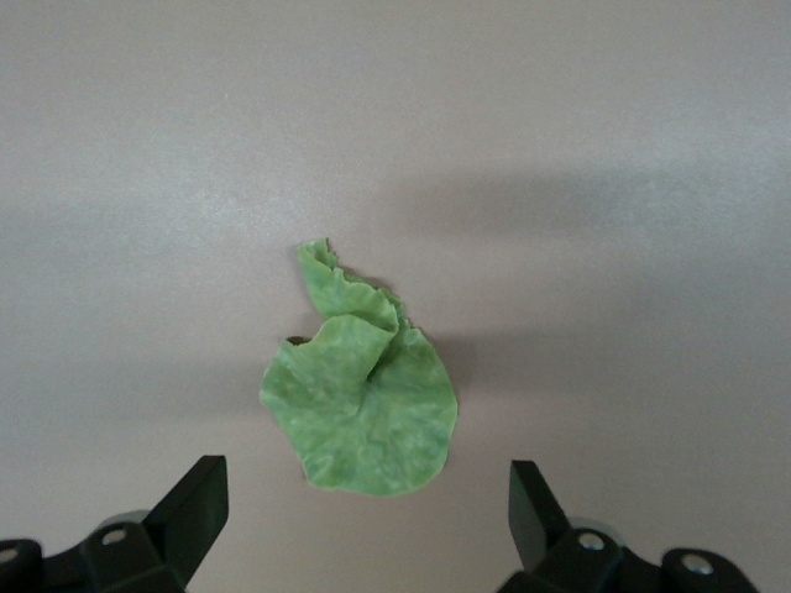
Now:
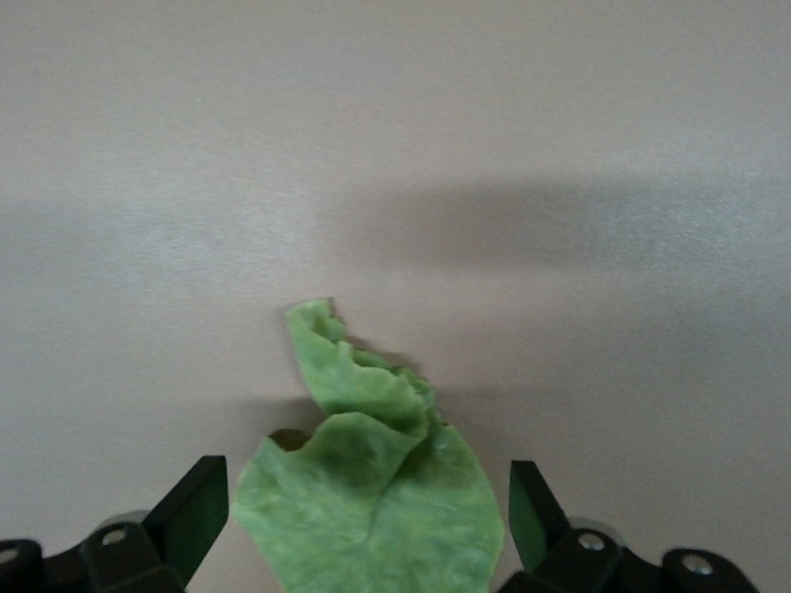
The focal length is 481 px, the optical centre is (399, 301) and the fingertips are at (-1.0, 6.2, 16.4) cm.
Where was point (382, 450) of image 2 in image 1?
[367, 341]
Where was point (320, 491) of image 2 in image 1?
[323, 377]
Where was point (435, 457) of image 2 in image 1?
[406, 351]
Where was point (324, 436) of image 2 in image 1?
[325, 332]
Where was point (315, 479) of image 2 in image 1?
[320, 369]
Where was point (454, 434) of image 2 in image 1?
[419, 334]
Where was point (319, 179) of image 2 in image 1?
[317, 152]
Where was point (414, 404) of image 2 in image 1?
[389, 311]
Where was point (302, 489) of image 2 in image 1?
[310, 378]
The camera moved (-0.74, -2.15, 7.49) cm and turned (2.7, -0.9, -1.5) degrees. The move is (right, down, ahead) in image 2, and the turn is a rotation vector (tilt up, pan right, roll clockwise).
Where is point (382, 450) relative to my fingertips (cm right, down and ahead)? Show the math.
Same point in image 1: (367, 341)
Lens distortion: small
Without the rotation = (367, 341) rotated by (-2.7, 0.9, 1.5) degrees = (373, 363)
Disparity in y = 363 - 450 = -87 px
Pixels from centre = 363 - 301 = 62 px
Depth = (focal length * move down - pixels from centre * move ahead) / disparity = (481 * (-2.15) - 62 * 7.49) / (-87) = (-1034.15 - 464.38) / (-87) = -1498.53 / (-87) = 17.2 cm
Right of the camera = (x - centre x) * depth / focal length = (382 - 399) * 17.2 / 481 = -0.6 cm
Down from the camera = (y - centre y) * depth / focal length = (450 - 301) * 17.2 / 481 = 5.3 cm
From the fingertips = (right, down, depth) - fingertips = (-0.6, 5.3, 17.2) - (-1.0, 6.2, 16.4) = (0.4, -0.9, 0.8) cm
Between the fingers? maybe
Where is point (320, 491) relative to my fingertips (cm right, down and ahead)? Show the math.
Same point in image 1: (323, 377)
Lens distortion: small
Without the rotation = (323, 377) rotated by (-2.7, 0.9, 1.5) degrees = (328, 398)
Disparity in y = 398 - 491 = -93 px
Pixels from centre = 398 - 301 = 97 px
Depth = (focal length * move down - pixels from centre * move ahead) / disparity = (481 * (-2.15) - 97 * 7.49) / (-93) = (-1034.15 - 726.53) / (-93) = -1760.68 / (-93) = 18.9 cm
Right of the camera = (x - centre x) * depth / focal length = (320 - 399) * 18.9 / 481 = -3.1 cm
Down from the camera = (y - centre y) * depth / focal length = (491 - 301) * 18.9 / 481 = 7.5 cm
From the fingertips = (right, down, depth) - fingertips = (-3.1, 7.5, 18.9) - (-1.0, 6.2, 16.4) = (-2.1, 1.3, 2.5) cm
Between the fingers? no
